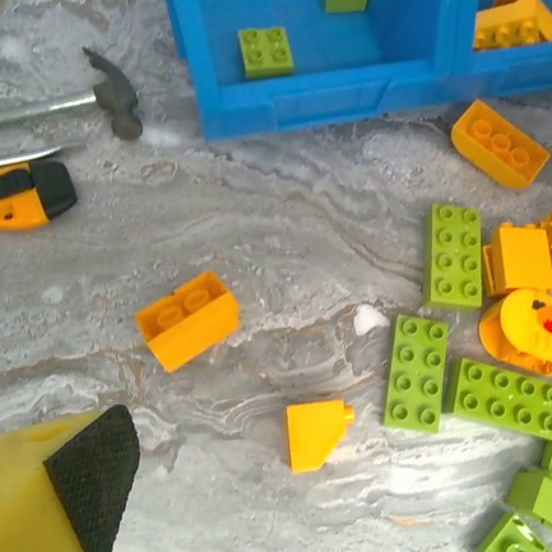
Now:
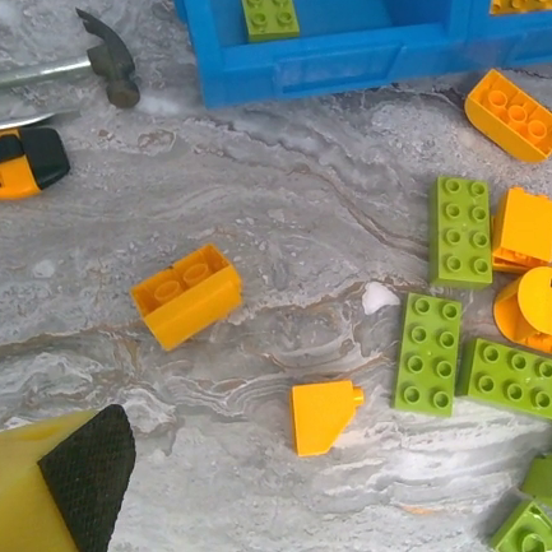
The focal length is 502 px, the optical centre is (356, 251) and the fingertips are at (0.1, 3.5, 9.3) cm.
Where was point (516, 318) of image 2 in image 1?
[500, 337]
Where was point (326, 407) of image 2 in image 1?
[319, 425]
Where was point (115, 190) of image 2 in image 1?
[119, 219]
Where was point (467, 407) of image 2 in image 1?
[453, 423]
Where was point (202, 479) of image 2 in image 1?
[202, 494]
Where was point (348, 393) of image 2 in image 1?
[340, 411]
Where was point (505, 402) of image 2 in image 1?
[489, 418]
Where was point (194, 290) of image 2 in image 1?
[195, 316]
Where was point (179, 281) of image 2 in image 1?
[180, 306]
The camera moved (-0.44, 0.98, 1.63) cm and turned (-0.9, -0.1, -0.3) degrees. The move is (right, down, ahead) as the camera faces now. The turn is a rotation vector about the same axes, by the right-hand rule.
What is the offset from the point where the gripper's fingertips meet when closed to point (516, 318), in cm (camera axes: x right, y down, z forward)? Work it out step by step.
In image 1: (500, 337)
Lens distortion: small
With the camera's turn undone = (500, 337) rotated by (0.9, 0.1, 0.3) degrees = (500, 330)
Shift in x = 500 − 516 = -16 px
Pixels from centre = 500 − 356 = 144 px
Depth = (focal length × move right − pixels from centre × move ahead) ÷ shift = (502 × (-0.44) − 144 × 1.63) ÷ (-16) = (-220.88 − 234.72) ÷ (-16) = -455.6 ÷ (-16) = 28.5 cm
Right of the camera = (x − centre x) × depth ÷ focal length = (516 − 356) × 28.5 ÷ 502 = 9.1 cm
Down from the camera = (y − centre y) × depth ÷ focal length = (318 − 251) × 28.5 ÷ 502 = 3.8 cm
From the fingertips = (right, down, depth) − fingertips = (9.1, 3.8, 28.5) − (0.1, 3.5, 9.3) = (9.0, 0.3, 19.2) cm
Would closing now pinch that exact spot? no
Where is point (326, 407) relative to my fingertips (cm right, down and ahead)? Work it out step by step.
In image 1: (319, 425)
Lens distortion: small
With the camera's turn undone = (319, 425) rotated by (0.9, 0.1, 0.3) degrees = (319, 416)
Shift in y = 416 − 407 = 9 px, too small to triangulate
Depth by eye ≈ 23.4 cm
Right of the camera = (x − centre x) × depth ÷ focal length = (326 − 356) × 23.4 ÷ 502 = -1.4 cm
Down from the camera = (y − centre y) × depth ÷ focal length = (407 − 251) × 23.4 ÷ 502 = 7.3 cm
From the fingertips = (right, down, depth) − fingertips = (-1.4, 7.3, 23.4) − (0.1, 3.5, 9.3) = (-1.5, 3.8, 14.1) cm
Would closing now pinch that exact spot? no
